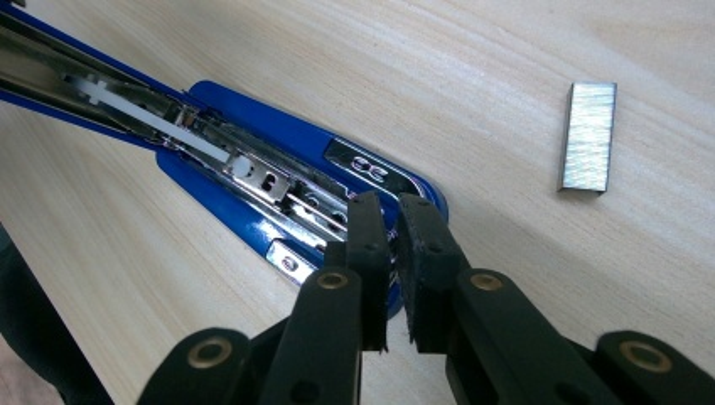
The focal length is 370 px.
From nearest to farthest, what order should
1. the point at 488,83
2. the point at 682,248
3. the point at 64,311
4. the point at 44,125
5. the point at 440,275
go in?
the point at 440,275 < the point at 682,248 < the point at 488,83 < the point at 64,311 < the point at 44,125

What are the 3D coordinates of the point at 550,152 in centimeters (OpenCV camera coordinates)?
(6.7, -1.7, 12.6)

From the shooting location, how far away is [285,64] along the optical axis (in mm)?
171

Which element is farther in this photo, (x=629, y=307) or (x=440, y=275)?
(x=629, y=307)

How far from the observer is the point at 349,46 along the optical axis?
6.34 inches

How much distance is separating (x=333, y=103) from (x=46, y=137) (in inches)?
7.49

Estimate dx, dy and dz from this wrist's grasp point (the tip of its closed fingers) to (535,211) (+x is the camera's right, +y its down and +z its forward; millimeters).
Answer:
(52, -3, 12)

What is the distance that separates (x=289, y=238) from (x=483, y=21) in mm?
115

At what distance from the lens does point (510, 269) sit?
12.4 cm

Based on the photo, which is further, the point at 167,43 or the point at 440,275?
the point at 167,43

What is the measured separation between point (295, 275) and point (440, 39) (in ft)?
0.358

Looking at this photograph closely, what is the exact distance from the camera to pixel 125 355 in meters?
0.171

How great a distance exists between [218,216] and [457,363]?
122 millimetres

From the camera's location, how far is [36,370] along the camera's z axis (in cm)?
19.8

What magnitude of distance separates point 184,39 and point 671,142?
22.0cm

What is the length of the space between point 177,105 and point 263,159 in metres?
0.045

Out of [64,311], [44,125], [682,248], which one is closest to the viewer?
[682,248]

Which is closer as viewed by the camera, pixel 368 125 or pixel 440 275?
pixel 440 275

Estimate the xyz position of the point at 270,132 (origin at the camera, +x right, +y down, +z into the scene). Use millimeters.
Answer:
(-36, -29, 154)

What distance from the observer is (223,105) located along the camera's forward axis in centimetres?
16.5

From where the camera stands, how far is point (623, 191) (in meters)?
0.117

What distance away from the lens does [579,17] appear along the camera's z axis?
0.430ft

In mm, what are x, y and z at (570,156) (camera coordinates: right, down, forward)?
(68, -15, 117)

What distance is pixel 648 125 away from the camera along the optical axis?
118mm

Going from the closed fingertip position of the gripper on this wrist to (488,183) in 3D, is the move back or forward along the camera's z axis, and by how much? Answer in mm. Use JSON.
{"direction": "forward", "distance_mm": 19}

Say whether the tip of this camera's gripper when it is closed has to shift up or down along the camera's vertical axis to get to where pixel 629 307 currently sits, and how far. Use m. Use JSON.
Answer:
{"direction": "down", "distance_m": 0.026}

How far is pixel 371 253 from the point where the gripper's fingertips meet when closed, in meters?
0.037
